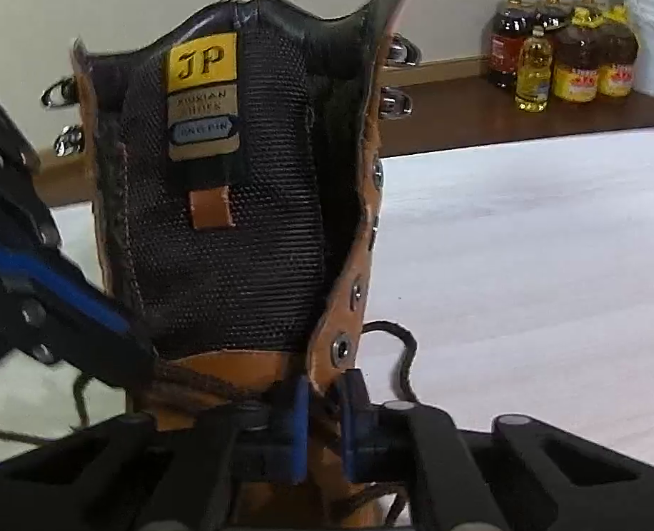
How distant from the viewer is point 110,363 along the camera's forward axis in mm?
131

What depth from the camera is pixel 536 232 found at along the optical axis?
323mm

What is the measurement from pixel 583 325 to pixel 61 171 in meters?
1.81

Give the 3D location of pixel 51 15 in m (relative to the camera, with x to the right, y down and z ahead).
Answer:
(-0.883, -0.800, 1.401)

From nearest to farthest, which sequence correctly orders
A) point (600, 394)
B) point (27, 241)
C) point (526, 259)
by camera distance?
point (27, 241)
point (600, 394)
point (526, 259)

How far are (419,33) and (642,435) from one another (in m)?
1.76

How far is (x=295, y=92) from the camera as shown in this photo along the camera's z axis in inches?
5.83

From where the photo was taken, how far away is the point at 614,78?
1610 mm

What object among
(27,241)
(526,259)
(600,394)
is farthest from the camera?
(526,259)

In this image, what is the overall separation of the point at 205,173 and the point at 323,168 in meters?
0.03

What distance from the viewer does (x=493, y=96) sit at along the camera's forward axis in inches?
68.06

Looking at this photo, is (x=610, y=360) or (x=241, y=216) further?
(x=610, y=360)

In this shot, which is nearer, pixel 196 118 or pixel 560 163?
pixel 196 118

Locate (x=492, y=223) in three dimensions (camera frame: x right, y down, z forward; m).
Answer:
(0.108, -0.028, 0.333)

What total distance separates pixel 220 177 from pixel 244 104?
0.02 meters

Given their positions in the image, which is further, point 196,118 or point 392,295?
point 392,295

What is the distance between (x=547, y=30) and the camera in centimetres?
156.7

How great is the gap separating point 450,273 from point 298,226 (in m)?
0.18

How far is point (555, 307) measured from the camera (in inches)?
10.85

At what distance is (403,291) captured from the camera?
0.972 ft

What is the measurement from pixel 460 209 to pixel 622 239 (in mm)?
112

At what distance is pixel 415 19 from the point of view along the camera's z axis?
1.69 metres

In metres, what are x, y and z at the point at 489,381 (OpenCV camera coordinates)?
(0.080, 0.057, 0.249)
